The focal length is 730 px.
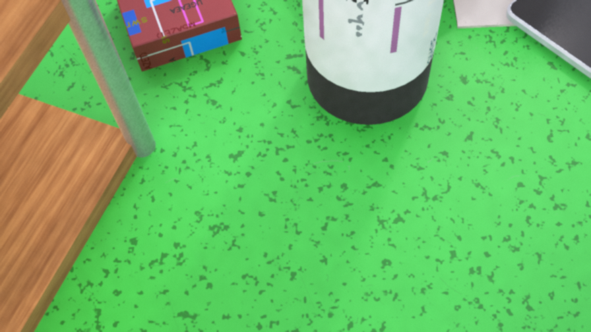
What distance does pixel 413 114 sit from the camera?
0.509 metres

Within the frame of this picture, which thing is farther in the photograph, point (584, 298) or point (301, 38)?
point (301, 38)

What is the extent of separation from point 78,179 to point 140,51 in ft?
0.342

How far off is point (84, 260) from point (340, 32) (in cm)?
21.7

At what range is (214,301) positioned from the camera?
0.450 m

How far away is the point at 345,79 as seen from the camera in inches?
18.35

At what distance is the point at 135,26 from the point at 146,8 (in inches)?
0.67

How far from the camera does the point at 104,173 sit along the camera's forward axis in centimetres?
48.0

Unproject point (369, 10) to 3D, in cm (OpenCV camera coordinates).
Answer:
(4.1, -8.7, 40.3)

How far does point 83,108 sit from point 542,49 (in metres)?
0.336

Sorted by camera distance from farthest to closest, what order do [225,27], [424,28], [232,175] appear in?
1. [225,27]
2. [232,175]
3. [424,28]

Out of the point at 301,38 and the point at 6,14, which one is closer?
the point at 6,14

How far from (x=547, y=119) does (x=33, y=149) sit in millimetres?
351

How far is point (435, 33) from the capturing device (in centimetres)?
45.7

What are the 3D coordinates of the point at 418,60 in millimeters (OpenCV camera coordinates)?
(78, -67, 459)

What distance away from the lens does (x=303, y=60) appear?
53.6 cm

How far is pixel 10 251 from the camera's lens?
0.456 meters

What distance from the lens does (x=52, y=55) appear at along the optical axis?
1.806ft

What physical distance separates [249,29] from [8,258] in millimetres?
238

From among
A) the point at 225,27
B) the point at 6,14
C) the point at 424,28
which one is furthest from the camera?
the point at 225,27

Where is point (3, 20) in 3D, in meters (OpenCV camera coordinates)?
(-0.145, -0.072, 0.360)

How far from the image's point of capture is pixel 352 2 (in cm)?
40.1
